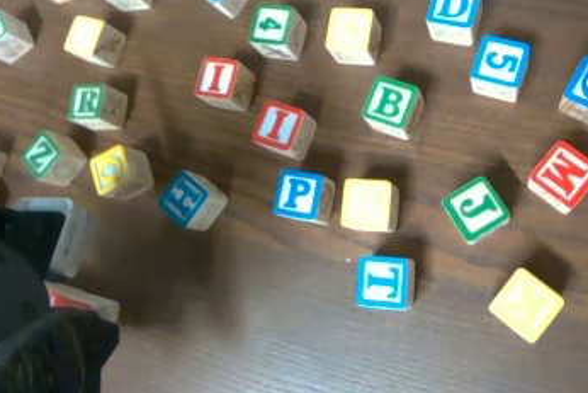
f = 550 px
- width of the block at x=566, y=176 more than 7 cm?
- no
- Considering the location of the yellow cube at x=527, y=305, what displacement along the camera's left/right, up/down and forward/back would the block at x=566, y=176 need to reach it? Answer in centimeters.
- left by 2.5 cm, down by 7.1 cm, back by 0.9 cm
